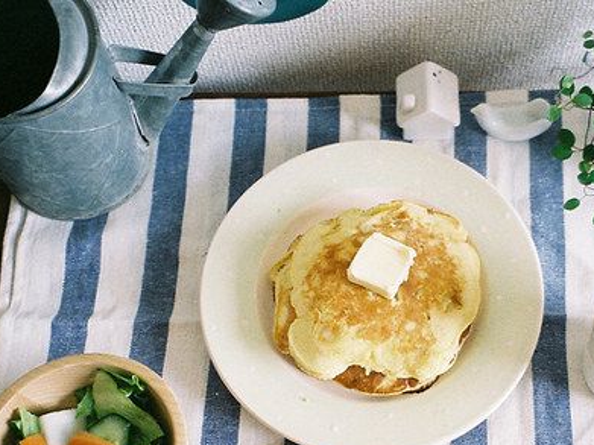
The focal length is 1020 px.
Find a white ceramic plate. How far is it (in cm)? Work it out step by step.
Location: (331, 400)
Endpoints: (201, 290), (541, 309)
Span in the image = sqrt((541 - 201)^2 + (309 - 290)^2) = 341 px
Real span: about 23.3 cm
Distance from the camera = focal length * real span / span in the image = 1020 * 23.3 / 341 = 69.7 cm
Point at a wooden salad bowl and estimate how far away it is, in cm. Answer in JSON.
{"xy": [50, 398], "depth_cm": 66.4}
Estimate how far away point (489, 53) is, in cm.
82.8
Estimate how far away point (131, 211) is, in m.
0.76
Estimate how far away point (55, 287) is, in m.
0.74
